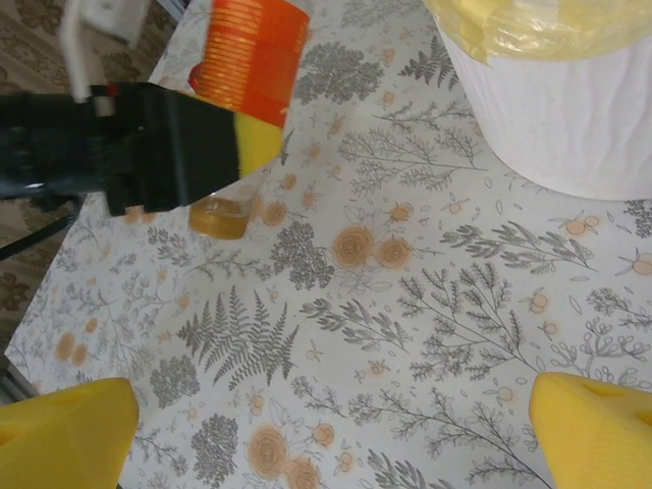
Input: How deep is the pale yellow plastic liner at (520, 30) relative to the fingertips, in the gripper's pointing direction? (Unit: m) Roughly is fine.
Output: about 0.11 metres
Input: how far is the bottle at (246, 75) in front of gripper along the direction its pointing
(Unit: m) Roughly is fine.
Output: about 0.18 metres
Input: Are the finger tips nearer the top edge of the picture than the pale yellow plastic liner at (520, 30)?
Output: no
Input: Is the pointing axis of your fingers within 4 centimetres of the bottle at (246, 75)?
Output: no
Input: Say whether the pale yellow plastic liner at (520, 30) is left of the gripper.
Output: no
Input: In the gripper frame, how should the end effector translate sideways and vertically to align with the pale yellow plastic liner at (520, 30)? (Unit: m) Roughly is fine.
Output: 0.08 metres right and 0.08 metres up
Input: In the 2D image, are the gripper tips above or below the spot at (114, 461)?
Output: above
